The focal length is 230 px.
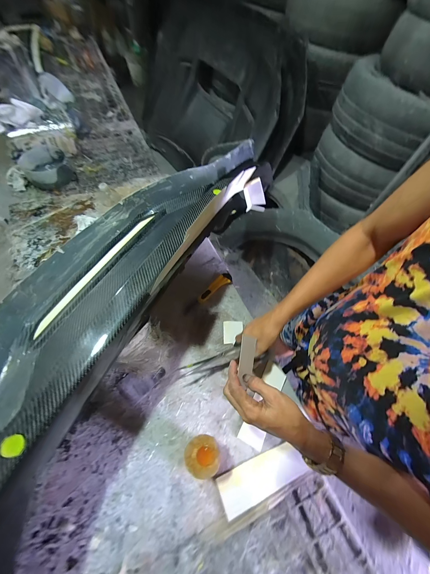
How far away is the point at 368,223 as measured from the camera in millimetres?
348

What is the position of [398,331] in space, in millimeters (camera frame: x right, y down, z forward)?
(204, 49, 251)

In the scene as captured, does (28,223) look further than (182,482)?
Yes

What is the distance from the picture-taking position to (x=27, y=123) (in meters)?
0.898

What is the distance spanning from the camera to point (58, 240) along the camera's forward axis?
818mm

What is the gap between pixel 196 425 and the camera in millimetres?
539

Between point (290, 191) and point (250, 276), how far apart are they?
0.599 m

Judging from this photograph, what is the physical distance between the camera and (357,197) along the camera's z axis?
48.11 inches

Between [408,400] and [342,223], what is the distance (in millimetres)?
1355

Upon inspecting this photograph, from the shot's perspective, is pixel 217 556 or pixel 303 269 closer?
pixel 217 556

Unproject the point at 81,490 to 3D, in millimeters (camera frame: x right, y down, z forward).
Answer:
(-276, 418, 465)

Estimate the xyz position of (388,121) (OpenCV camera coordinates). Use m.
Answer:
(0.725, -0.692, 0.945)

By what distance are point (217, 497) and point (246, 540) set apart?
3.32 inches

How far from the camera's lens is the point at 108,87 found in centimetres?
142.0

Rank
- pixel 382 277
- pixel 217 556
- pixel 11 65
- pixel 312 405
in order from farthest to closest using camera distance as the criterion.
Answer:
pixel 11 65 > pixel 312 405 > pixel 217 556 > pixel 382 277

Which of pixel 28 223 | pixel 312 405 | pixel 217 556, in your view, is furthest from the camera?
pixel 28 223

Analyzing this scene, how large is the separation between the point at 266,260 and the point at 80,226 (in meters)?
1.144

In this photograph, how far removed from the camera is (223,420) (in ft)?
1.790

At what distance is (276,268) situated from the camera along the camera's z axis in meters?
1.490

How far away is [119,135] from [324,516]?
164.1 centimetres

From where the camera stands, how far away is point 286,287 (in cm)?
149.7

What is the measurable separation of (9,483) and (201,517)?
1.173ft
